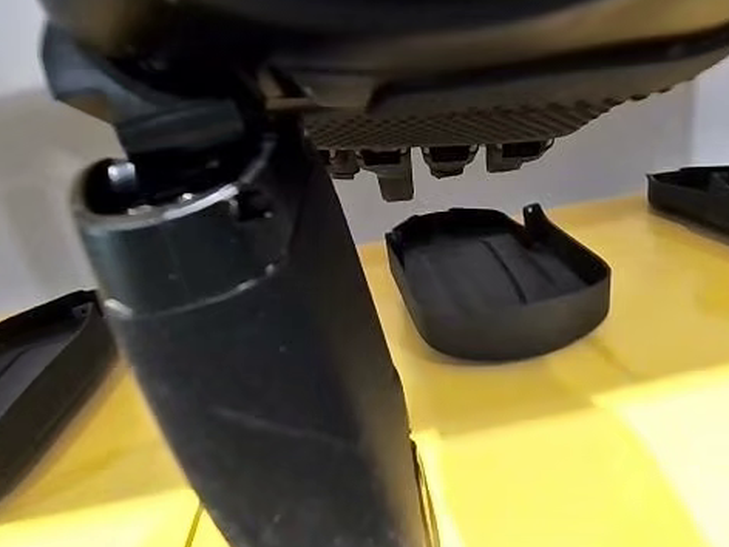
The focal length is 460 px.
From the camera, how far is the point at x=678, y=76? [centimetres] Leave out the unit. 5.7
What depth does the camera see the point at x=471, y=441 at? [centimetres] Leave out the unit. 25.7
What distance separates the point at x=119, y=175 from the camera? [centimetres] Leave out the unit. 6.5
Need depth of the point at x=360, y=530 from the camera. [centimetres] Leave out the unit. 7.2
